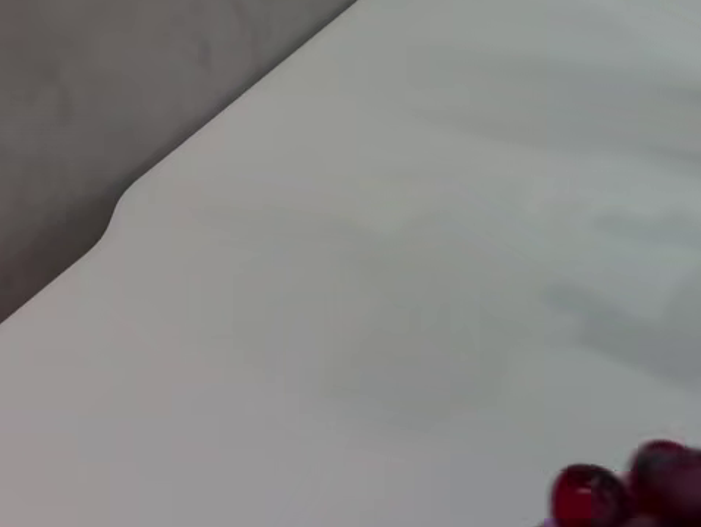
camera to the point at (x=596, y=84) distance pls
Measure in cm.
Approximately 55.6 cm.
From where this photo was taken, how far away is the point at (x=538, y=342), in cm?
Depth: 40.8 cm.
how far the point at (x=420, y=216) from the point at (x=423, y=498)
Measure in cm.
I'd say 18.2 cm.
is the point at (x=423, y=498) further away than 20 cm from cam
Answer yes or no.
Yes.
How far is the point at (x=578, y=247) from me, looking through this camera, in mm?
That's 450 mm.
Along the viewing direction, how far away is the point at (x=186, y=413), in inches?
Its depth is about 16.6 in.
